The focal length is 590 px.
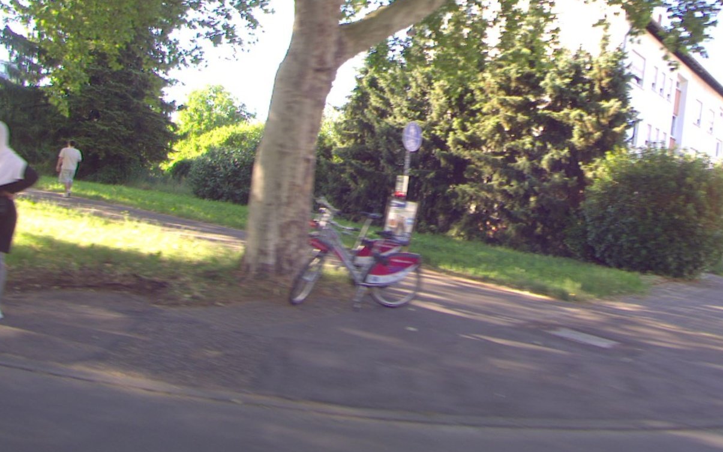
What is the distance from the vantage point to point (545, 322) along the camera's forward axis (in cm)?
793

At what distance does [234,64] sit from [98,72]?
71.8 feet

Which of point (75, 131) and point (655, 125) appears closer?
point (655, 125)

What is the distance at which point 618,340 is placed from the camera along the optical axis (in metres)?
7.33

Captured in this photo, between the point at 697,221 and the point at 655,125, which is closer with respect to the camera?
the point at 697,221

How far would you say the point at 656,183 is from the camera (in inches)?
650

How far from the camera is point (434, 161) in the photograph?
82.4 feet

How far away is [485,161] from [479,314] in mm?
13809

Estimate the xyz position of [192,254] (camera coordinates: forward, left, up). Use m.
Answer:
(9.60, 2.58, -0.42)

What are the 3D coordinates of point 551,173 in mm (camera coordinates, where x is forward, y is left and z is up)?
(20423, -6763, 1816)

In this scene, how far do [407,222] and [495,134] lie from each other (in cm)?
1064

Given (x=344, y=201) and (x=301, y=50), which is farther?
(x=344, y=201)

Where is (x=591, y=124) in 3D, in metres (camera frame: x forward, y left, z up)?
(19.27, -7.83, 3.32)

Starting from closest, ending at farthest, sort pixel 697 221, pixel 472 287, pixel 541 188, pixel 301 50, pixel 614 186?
1. pixel 301 50
2. pixel 472 287
3. pixel 697 221
4. pixel 614 186
5. pixel 541 188

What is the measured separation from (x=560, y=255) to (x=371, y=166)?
10.3 meters

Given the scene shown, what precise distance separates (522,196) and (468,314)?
554 inches

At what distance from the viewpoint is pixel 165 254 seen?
9.28 meters

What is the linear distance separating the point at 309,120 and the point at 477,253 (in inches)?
421

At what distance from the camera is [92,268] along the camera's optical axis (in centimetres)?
774

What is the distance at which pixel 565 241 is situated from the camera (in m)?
19.8

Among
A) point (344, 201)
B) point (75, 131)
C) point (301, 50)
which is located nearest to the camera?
point (301, 50)

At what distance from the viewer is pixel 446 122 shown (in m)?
24.2

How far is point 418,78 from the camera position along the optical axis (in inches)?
979
